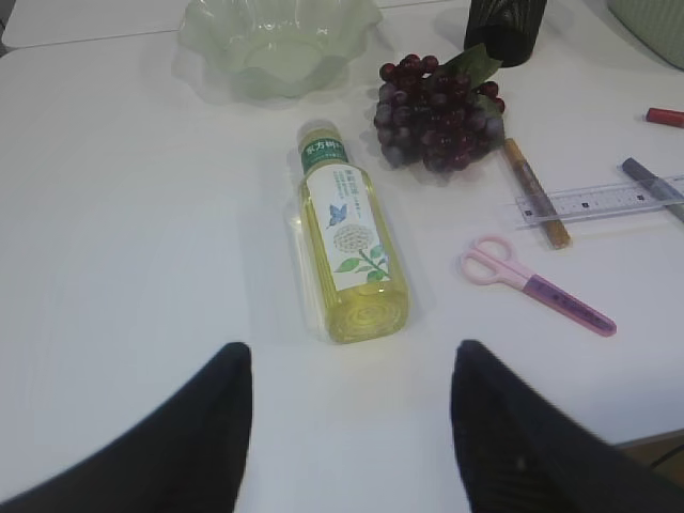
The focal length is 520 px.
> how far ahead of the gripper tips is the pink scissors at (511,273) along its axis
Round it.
28cm
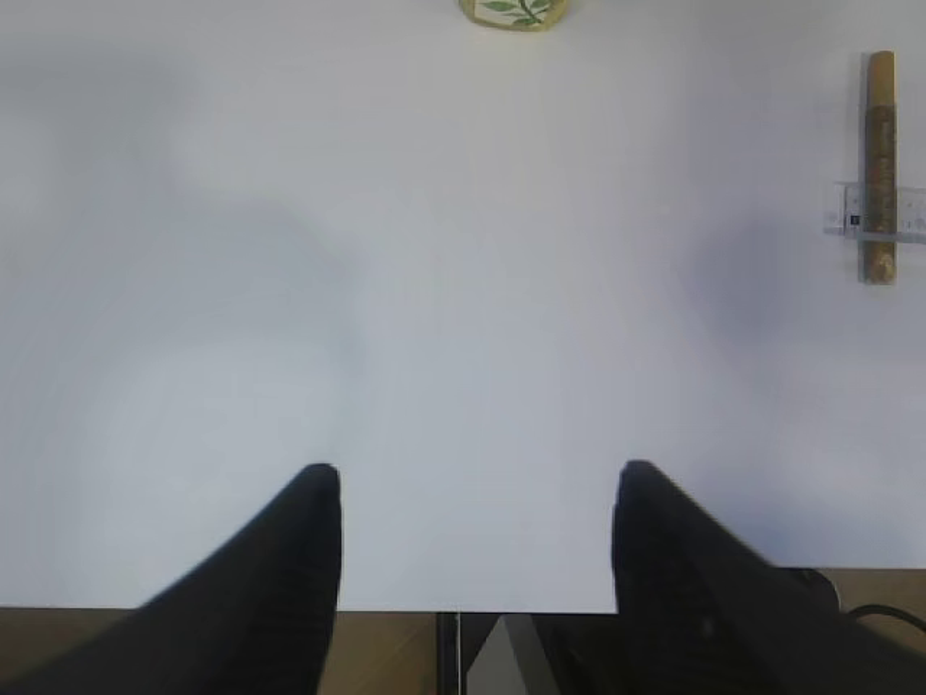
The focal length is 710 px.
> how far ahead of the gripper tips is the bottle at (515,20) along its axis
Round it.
32cm
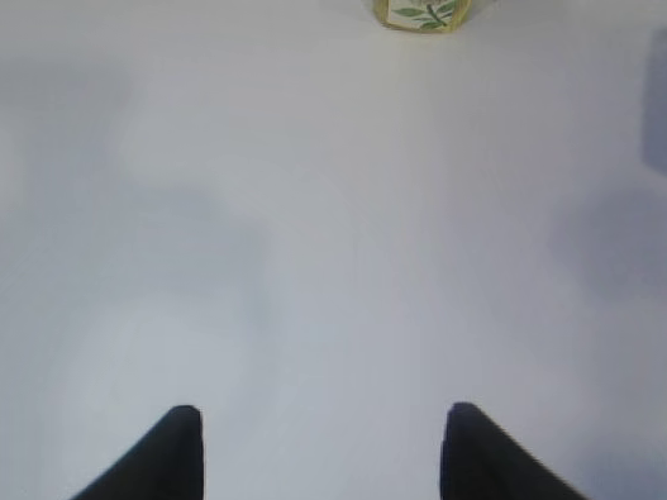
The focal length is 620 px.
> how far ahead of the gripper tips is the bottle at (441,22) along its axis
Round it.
31cm
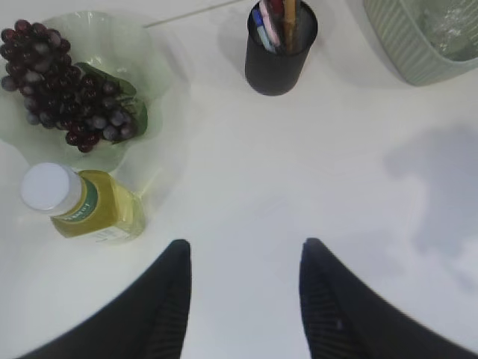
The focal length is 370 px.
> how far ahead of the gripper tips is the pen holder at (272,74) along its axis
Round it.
37cm
